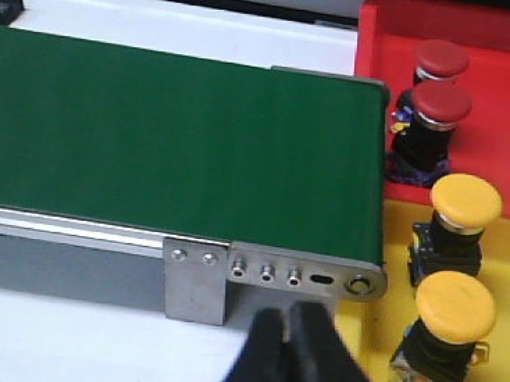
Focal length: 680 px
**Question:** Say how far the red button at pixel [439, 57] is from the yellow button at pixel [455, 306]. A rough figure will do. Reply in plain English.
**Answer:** Taking depth into account, the red button at pixel [439, 57] and the yellow button at pixel [455, 306] are 20 centimeters apart.

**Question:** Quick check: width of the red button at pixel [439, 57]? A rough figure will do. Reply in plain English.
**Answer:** The width across the red button at pixel [439, 57] works out to 3 centimeters.

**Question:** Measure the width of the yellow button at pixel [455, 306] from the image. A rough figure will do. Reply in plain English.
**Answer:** For the yellow button at pixel [455, 306], the width is 4 centimeters.

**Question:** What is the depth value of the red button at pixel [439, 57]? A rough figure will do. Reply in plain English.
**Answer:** The range from the camera to the red button at pixel [439, 57] is 46 centimeters.

